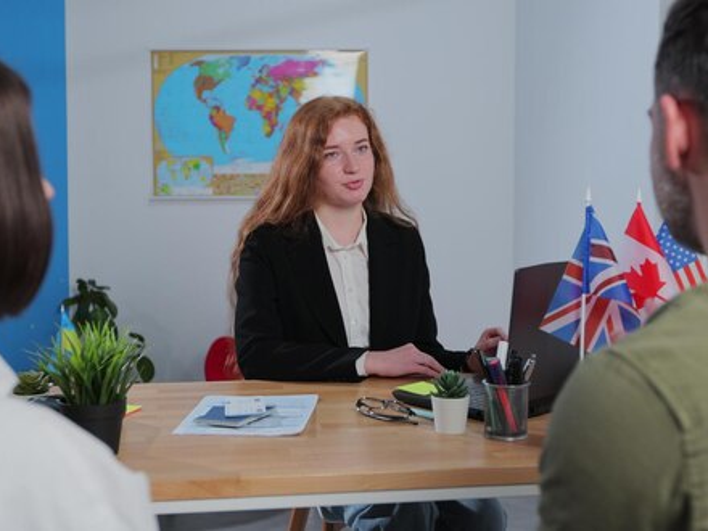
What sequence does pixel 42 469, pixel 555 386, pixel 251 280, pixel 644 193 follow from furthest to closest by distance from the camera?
1. pixel 644 193
2. pixel 251 280
3. pixel 555 386
4. pixel 42 469

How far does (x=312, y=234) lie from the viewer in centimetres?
248

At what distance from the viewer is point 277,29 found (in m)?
4.57

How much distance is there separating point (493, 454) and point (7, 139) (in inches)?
39.1

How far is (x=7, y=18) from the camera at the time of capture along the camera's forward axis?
4.37m

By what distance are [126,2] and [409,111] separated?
1507 mm

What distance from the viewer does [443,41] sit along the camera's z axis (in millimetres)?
4662

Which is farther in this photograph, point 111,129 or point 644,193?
point 111,129

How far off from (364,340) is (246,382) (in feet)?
1.57

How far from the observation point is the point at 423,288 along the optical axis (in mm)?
2606

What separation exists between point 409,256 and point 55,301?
2.60m

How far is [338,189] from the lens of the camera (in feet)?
8.10

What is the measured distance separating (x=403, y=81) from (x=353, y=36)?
1.10 feet

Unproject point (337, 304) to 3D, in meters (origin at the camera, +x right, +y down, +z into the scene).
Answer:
(-0.04, 0.10, 2.43)

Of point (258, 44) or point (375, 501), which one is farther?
point (258, 44)

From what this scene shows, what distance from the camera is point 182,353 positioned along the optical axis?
15.3 ft

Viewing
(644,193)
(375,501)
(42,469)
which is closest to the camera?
(42,469)

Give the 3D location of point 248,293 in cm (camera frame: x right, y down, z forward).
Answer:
(-27, 7, 234)

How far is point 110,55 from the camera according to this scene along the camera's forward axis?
4513 mm

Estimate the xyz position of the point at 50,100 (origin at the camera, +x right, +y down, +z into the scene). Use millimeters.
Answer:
(-1491, -811, 4480)

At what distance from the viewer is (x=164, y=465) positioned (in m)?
1.42

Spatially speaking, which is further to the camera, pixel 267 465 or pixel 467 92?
pixel 467 92

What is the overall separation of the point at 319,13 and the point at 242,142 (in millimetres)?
751
